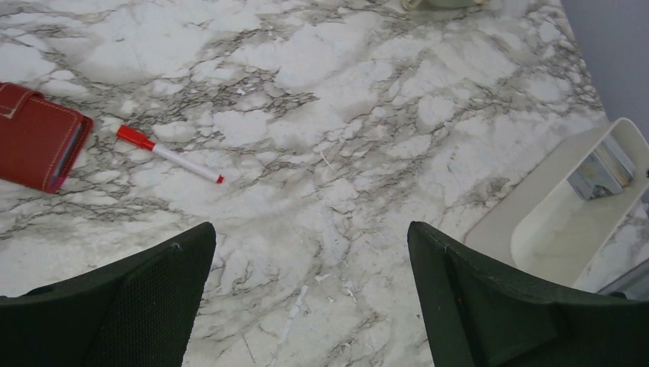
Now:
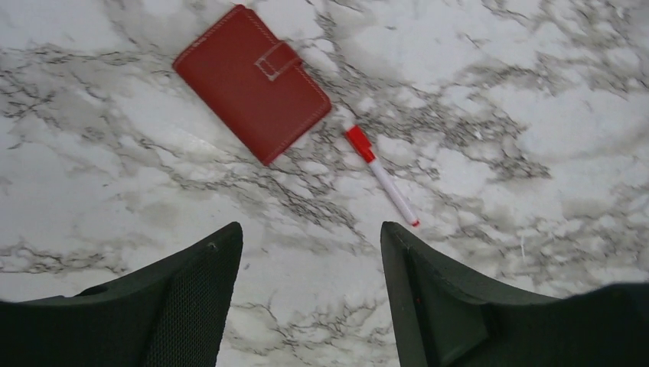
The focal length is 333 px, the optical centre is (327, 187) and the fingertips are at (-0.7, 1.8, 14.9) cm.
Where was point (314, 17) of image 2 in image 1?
[40, 56]
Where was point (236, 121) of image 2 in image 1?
out of view
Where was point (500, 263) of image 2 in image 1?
[313, 178]
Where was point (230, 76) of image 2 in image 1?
out of view
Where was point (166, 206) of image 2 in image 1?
out of view
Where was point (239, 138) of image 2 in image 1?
[11, 182]
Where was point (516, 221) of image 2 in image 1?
[309, 141]
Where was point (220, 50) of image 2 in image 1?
out of view
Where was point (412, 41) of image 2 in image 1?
[145, 43]
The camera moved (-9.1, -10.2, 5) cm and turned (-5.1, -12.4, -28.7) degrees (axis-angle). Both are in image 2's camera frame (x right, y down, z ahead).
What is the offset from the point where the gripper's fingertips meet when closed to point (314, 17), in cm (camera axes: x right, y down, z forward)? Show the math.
Same point in image 1: (40, 56)
Lens distortion: small
Corrected for the turn = (40, 56) rotated by (5.1, 12.4, 28.7) degrees = (226, -58)
Shift in x = 226 - 314 = -88 px
Pixels from centre = 226 - 327 = -101 px
Depth = (focal length * move right - pixels from centre * move ahead) / shift = (333 * (-9.1) - (-101) * 5) / (-88) = (-3030.3 - (-505)) / (-88) = -2525.3 / (-88) = 28.7 cm
Right of the camera = (x - centre x) * depth / focal length = (314 - 327) * 28.7 / 333 = -1.1 cm
Down from the camera = (y - centre y) * depth / focal length = (17 - 187) * 28.7 / 333 = -14.7 cm
From the fingertips = (right, down, depth) - fingertips = (-1.1, -14.7, 28.7) - (-0.7, 1.8, 14.9) = (-0.4, -16.5, 13.8) cm
Would the fingertips close on that exact spot? no
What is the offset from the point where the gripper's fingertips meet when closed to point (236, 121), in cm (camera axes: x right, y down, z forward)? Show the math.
Same point in image 1: out of view, so can't triangulate
Depth by eye ~ 25.3 cm
Right of the camera = (x - centre x) * depth / focal length = (236 - 327) * 25.3 / 333 = -6.9 cm
Down from the camera = (y - centre y) * depth / focal length = (121 - 187) * 25.3 / 333 = -5.0 cm
From the fingertips = (right, down, depth) - fingertips = (-6.9, -5.0, 25.3) - (-0.7, 1.8, 14.9) = (-6.2, -6.8, 10.4) cm
Would the fingertips close on that exact spot? no
